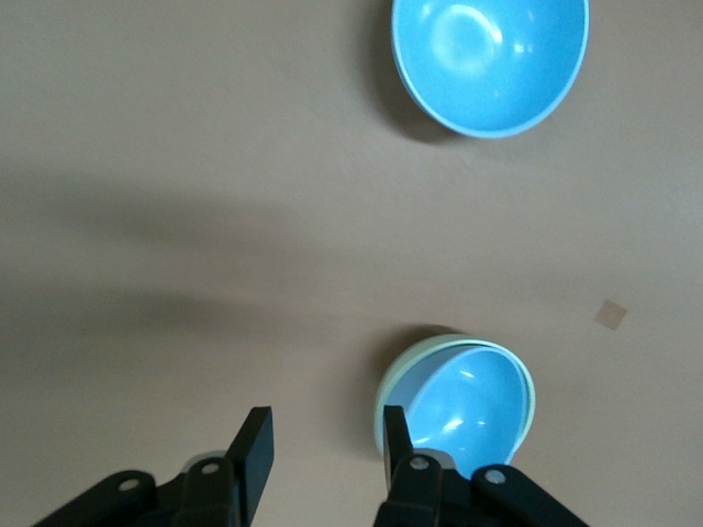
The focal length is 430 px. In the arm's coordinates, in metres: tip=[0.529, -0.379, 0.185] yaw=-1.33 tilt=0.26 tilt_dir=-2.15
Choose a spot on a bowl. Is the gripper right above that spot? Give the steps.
Bowl: at (489, 66)
Where the gripper would land: (299, 281)
Gap right in the image ≈ 0.149 m
Gap up in the image ≈ 0.162 m
Image right, in the arm's axes = (cos(yaw), sin(yaw)) = (cos(-1.33), sin(-1.33)) = (0.238, -0.971)
Image up, in the arm's axes = (-sin(yaw), cos(yaw)) = (0.971, 0.238)
Move = gap right × image right + gap up × image up = 0.149 × (0.238, -0.971) + 0.162 × (0.971, 0.238) = (0.193, -0.106) m
New position = tip + move = (0.529, -0.379) + (0.193, -0.106) = (0.722, -0.485) m
Length of the move = √(0.193² + (-0.106)²) = 0.220 m
Lined up (within 0.02 m)? 0.220 ≥ 0.02, so no
